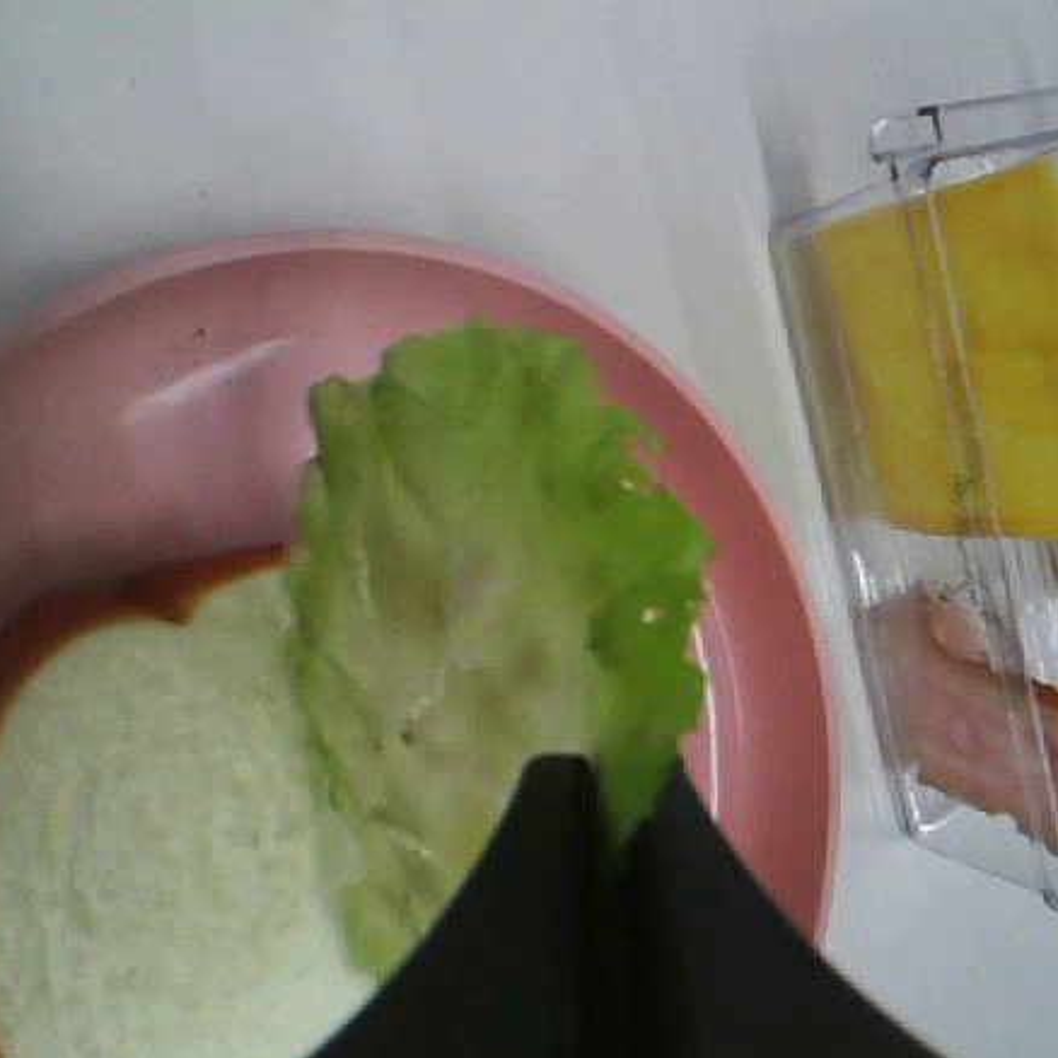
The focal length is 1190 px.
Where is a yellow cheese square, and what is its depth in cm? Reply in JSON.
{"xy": [1051, 457], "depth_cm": 26.3}
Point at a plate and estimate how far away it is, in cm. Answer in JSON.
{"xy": [124, 436], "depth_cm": 19.6}
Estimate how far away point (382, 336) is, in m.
0.219
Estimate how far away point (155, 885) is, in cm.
17.8
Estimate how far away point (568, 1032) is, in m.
0.073
